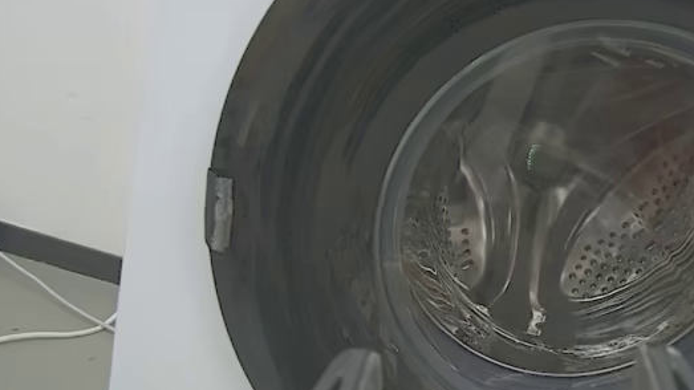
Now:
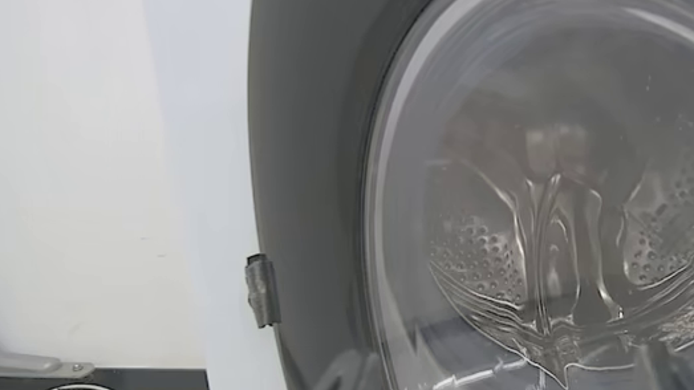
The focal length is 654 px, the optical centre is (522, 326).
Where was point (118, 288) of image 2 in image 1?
[28, 138]
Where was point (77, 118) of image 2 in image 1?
out of view
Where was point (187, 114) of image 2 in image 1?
out of view
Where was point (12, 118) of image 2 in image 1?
out of view
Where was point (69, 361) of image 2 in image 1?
out of view
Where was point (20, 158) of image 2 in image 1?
out of view
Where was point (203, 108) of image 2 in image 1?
out of view
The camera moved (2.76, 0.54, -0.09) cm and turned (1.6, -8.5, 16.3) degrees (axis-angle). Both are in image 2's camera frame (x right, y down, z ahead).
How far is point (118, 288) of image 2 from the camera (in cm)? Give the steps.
Same point in image 1: (28, 138)
Lens distortion: too large to triangulate
Depth by eye ≈ 107.9 cm
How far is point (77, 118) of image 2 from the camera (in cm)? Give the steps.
Same point in image 1: out of view, so can't triangulate
Depth by eye ≈ 96.1 cm
